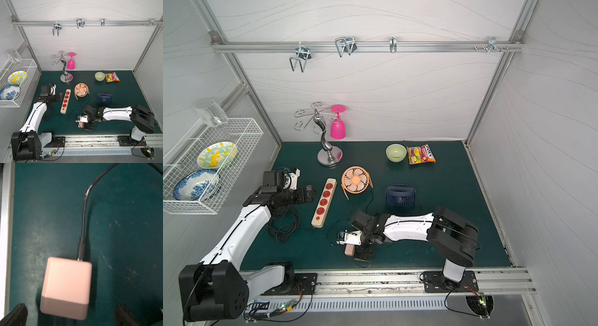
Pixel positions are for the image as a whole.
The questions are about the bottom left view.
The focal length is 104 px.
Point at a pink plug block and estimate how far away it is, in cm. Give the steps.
Position in the image: (66, 287)
Opposite edges: (43, 285), (90, 291)
Size in the image = √((90 - 43)² + (291 - 285)²) = 47 px
Actual size ≈ 4.1 cm
Depth = focal length · actual size / size in the image = 104 · 4.1 / 47 = 9.1 cm
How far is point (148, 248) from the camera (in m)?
0.112
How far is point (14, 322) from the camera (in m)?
0.073
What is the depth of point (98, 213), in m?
0.117
